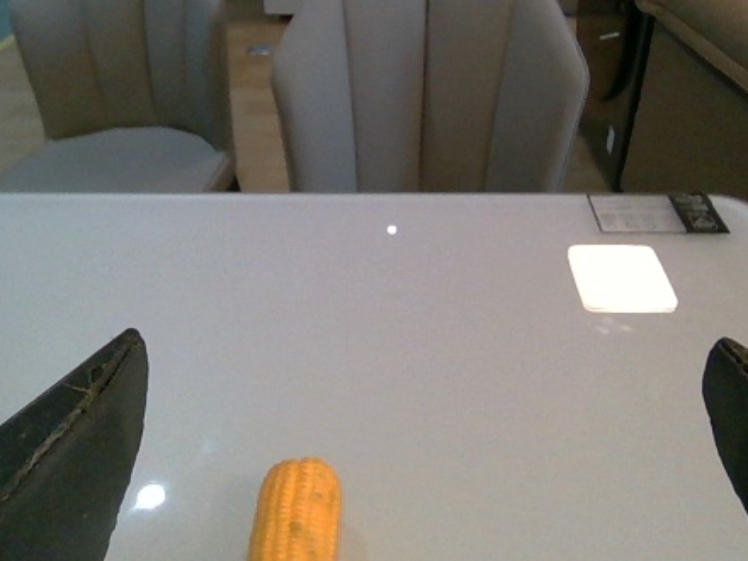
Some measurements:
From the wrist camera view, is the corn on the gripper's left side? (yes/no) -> yes
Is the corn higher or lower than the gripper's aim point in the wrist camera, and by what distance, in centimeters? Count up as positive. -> -27.2
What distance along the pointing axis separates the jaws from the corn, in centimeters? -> 15.6
